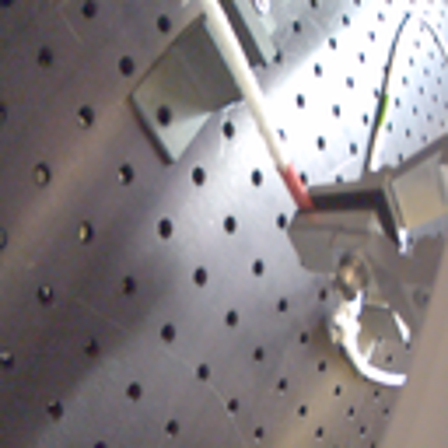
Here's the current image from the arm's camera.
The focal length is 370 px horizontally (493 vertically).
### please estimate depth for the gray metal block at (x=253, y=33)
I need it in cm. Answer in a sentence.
Its depth is about 15.0 centimetres.

